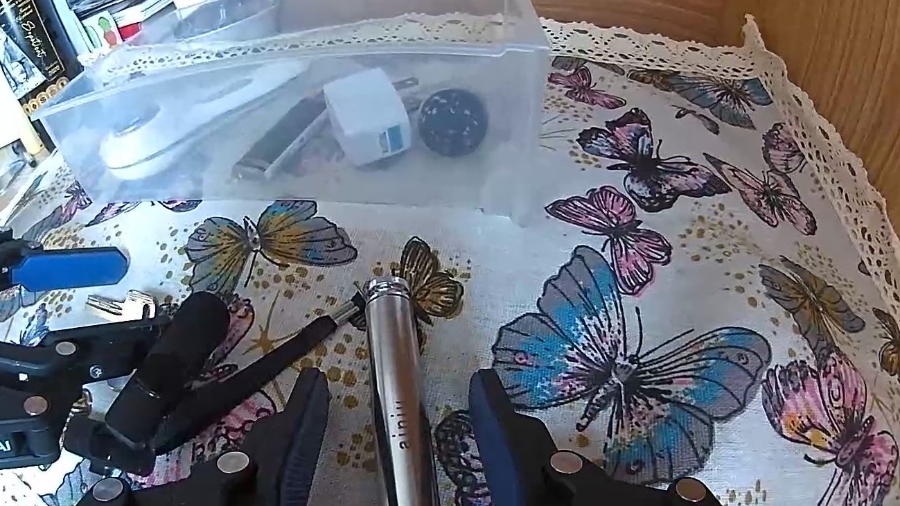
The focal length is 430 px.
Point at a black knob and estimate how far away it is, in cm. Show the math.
Location: (453, 122)
Endpoints: (417, 117), (488, 127)
Span in pixels = sqrt((488 - 417)^2 + (127 - 117)^2) = 72 px
Actual span ≈ 2.5 cm
Distance = focal length * actual span / span in pixels = 430 * 2.5 / 72 = 14.9 cm
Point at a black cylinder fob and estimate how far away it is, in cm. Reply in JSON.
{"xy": [171, 356], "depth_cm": 12.0}
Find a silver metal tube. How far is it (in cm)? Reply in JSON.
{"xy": [403, 442], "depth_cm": 10.7}
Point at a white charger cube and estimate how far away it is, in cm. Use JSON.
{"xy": [369, 117], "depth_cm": 14.4}
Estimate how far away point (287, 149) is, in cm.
16.3
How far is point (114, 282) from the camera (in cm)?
16.9
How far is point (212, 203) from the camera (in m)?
0.193
